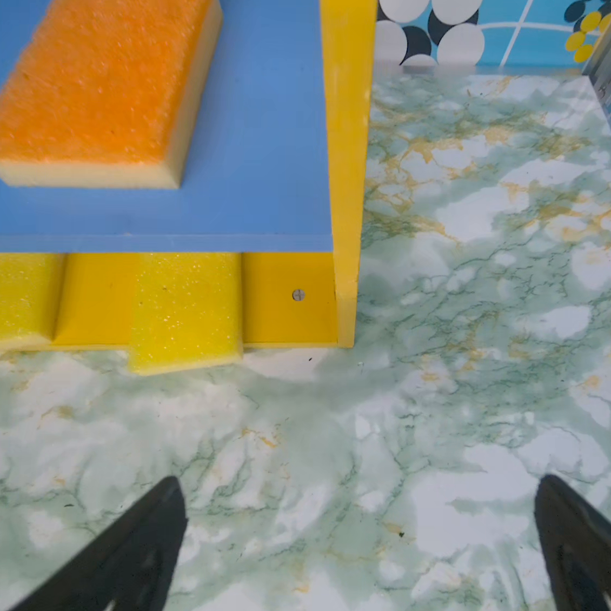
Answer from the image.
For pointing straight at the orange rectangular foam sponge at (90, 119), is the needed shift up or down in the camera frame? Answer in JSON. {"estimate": "up"}
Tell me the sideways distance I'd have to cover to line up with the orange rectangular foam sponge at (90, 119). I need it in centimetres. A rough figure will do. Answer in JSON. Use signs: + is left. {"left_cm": 10}
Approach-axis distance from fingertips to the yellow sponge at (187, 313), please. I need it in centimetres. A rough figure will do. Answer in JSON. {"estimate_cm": 15}
